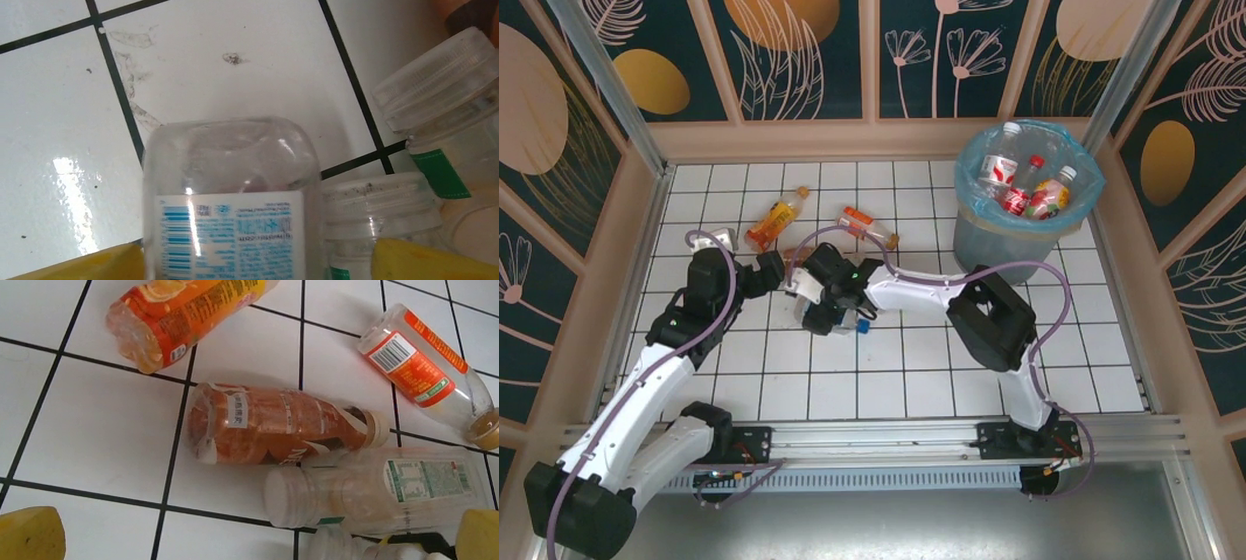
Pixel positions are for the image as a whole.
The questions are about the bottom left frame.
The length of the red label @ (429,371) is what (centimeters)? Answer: About 7.3 centimeters, I think.
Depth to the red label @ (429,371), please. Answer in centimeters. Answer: Approximately 35.2 centimeters.
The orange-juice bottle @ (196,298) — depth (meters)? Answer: 0.297 meters, roughly.
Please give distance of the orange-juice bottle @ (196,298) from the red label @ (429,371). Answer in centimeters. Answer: Just about 21.1 centimeters.
